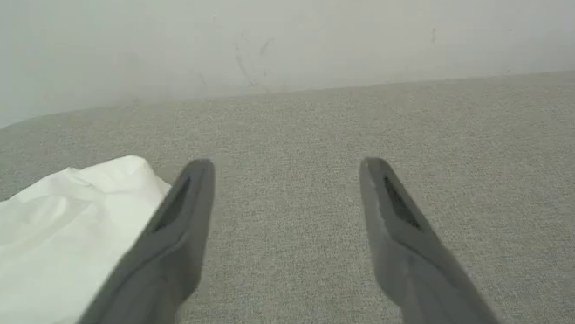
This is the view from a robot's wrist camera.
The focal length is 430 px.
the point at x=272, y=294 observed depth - 0.254 m
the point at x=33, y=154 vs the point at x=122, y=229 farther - the point at x=33, y=154
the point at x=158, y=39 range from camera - 0.562 m
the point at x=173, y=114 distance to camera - 0.437 m
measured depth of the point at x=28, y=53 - 0.567 m
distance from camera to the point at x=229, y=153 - 0.366 m
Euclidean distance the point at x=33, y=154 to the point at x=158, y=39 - 0.227 m
